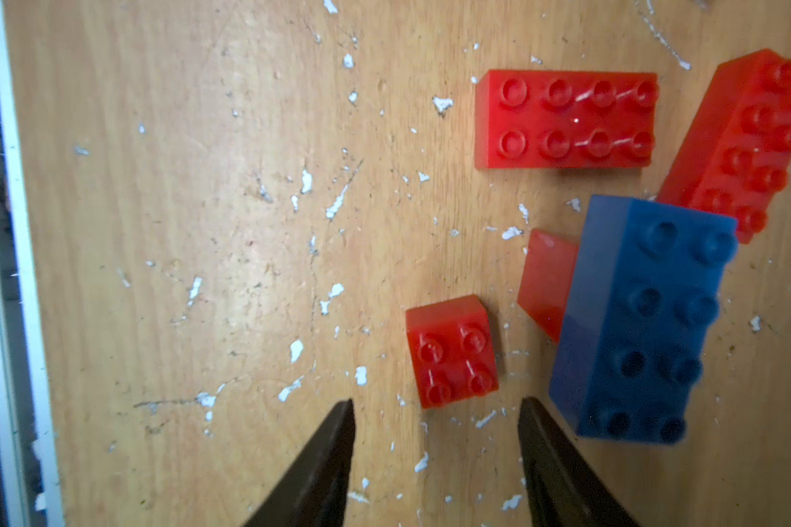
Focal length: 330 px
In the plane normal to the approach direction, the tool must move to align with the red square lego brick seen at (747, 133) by 12 centimetres to the right and 6 centimetres up.
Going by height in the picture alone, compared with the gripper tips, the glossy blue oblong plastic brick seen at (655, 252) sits higher.
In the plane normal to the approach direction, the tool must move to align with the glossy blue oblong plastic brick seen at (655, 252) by 6 centimetres to the right and 5 centimetres up.
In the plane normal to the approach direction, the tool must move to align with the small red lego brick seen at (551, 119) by 4 centimetres to the right and 7 centimetres up.
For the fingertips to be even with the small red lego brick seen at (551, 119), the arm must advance 6 centimetres.
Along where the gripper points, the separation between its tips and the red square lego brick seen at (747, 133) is 7 centimetres.
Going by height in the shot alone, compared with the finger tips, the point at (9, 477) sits lower.
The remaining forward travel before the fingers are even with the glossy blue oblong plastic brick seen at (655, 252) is 1 centimetre.
